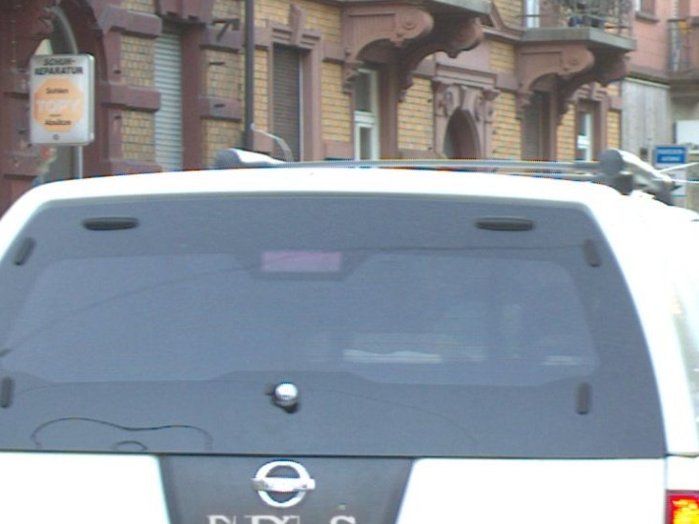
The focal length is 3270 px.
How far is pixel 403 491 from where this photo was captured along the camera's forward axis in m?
6.20

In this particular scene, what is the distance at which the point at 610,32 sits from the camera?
136 feet

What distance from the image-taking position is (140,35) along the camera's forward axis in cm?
2959

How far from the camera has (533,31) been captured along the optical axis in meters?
41.0

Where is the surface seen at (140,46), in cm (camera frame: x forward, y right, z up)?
(2959, -189, 194)

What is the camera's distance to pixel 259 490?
6206 millimetres

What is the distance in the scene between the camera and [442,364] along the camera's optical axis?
20.3 feet

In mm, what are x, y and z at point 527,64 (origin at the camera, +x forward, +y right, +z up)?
(40938, 2237, 2460)

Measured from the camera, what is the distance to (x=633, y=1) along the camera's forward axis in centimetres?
4231

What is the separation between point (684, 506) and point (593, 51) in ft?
118

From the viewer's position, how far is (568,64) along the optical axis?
41.8 m

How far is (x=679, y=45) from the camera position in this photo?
48276 millimetres

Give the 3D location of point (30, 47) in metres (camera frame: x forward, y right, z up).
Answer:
(27.69, -2.69, 1.80)
